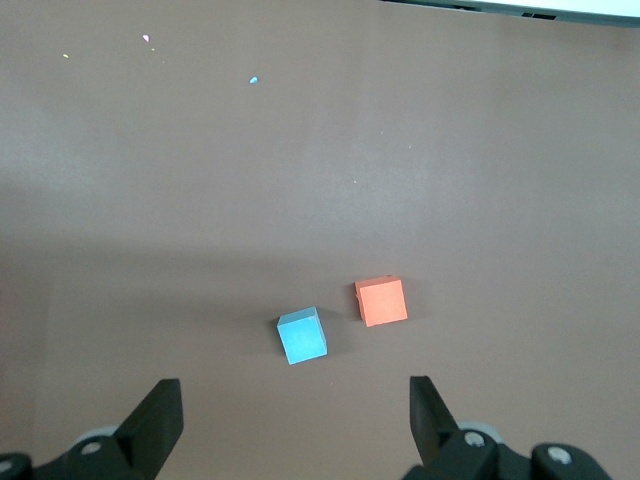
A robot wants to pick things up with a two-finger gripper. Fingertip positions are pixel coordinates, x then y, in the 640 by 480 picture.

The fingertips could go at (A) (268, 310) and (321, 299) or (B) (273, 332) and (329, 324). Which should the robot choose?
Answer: B

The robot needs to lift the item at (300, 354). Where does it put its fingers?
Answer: [[278, 340], [327, 325]]

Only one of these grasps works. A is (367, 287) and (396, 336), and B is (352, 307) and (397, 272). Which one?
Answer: B

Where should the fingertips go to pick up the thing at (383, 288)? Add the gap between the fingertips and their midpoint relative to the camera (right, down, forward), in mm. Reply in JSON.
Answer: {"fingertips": [[352, 304], [406, 293]], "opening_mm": 83, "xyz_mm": [88, 88, 593]}

